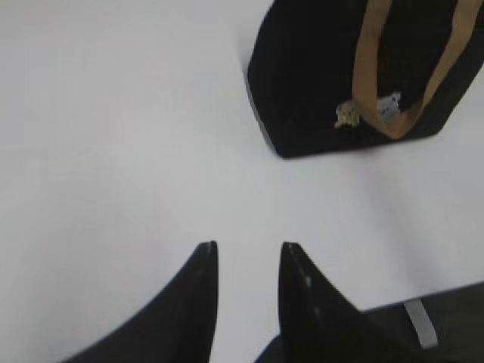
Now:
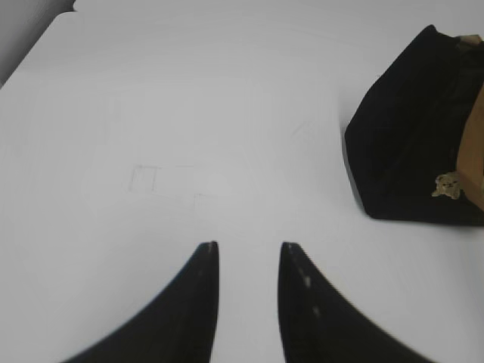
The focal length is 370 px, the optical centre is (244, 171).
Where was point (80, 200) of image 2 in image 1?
out of view
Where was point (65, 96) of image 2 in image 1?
out of view
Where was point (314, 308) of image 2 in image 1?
on the gripper
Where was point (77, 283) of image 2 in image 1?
out of view
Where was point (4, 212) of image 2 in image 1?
out of view
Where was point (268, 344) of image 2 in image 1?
hidden
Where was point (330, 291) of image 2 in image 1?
on the gripper
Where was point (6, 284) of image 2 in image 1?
out of view
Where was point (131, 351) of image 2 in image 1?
on the gripper
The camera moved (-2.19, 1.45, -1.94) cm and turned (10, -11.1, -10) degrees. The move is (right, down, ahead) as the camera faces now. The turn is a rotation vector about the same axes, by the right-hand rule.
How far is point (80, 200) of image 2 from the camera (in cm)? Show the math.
Match in image 1: out of view, so can't triangulate
Depth ≈ 33.1 cm
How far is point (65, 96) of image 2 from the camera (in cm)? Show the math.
Match in image 1: out of view, so can't triangulate
Depth ≈ 42.0 cm
